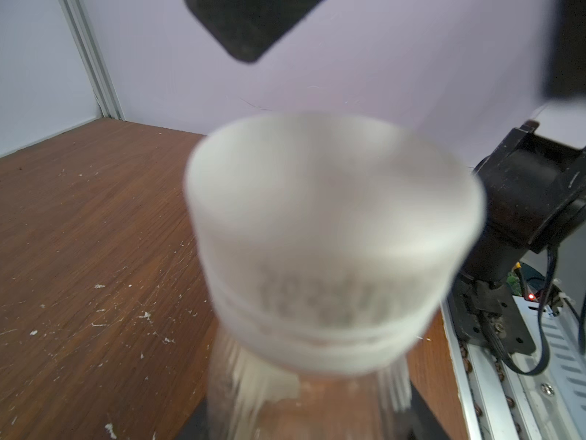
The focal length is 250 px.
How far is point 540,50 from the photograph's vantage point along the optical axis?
39.9 cm

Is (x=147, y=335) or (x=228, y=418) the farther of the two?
(x=147, y=335)

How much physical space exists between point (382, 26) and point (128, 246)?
0.499 metres

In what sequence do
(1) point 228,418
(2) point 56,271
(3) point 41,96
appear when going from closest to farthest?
(1) point 228,418 < (2) point 56,271 < (3) point 41,96

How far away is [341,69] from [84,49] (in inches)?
21.51

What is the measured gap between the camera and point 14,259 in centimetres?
27.4

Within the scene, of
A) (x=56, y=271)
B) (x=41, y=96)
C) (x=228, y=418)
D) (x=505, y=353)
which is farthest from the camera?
(x=41, y=96)

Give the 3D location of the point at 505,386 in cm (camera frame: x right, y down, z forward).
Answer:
(19.6, 14.3, 21.3)

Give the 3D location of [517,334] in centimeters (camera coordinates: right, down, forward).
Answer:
(22.6, 10.7, 23.7)

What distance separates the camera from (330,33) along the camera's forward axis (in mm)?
458

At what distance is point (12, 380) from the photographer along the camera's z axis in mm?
185

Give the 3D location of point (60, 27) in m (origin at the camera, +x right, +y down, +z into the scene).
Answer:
(-0.461, -0.356, 0.527)

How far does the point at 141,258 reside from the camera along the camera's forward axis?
0.941 ft

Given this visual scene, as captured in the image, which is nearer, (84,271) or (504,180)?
(504,180)

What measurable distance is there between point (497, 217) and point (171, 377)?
318 millimetres

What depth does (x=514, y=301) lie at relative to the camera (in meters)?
0.263

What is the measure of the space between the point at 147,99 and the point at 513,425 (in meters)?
0.785

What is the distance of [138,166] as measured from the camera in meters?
0.446

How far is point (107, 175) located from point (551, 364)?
62.2 centimetres

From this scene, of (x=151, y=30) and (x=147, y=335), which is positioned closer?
(x=147, y=335)

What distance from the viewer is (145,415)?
0.174m

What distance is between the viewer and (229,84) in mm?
550

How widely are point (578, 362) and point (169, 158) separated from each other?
62.2 centimetres
